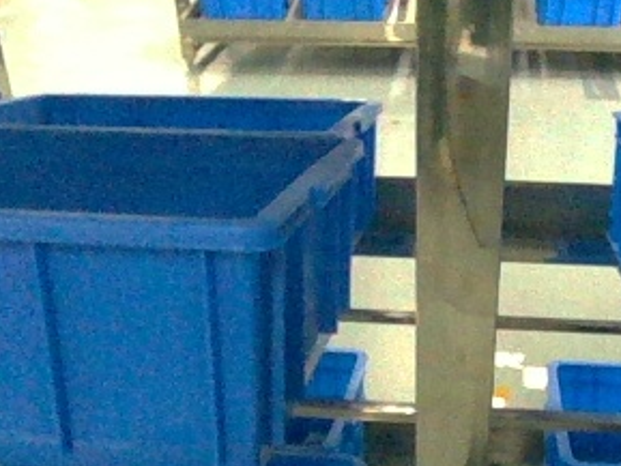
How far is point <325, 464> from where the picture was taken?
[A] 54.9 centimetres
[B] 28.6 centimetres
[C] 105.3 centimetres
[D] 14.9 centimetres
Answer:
C
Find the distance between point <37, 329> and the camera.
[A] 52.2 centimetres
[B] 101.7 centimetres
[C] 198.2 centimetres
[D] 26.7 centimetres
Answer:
A
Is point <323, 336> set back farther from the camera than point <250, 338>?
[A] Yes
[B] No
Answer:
A
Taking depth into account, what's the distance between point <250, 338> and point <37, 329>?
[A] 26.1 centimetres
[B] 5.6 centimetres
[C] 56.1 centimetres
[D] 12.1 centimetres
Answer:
D
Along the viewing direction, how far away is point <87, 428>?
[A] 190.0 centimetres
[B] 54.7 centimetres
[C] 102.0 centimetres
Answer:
B
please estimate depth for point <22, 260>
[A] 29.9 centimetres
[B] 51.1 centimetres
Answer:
B
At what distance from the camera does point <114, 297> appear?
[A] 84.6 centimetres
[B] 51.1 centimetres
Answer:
B
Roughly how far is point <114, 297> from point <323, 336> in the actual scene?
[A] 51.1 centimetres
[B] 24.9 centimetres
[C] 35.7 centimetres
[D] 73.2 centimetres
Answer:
B
